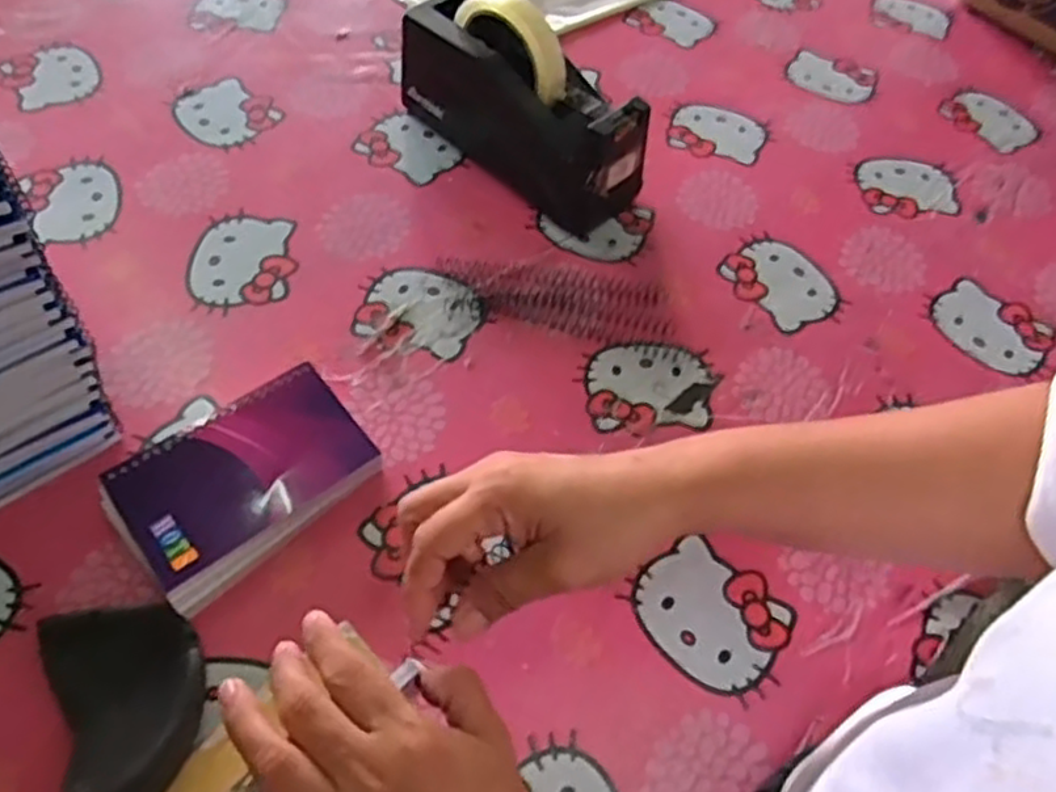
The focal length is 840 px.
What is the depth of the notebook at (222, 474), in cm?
47.3
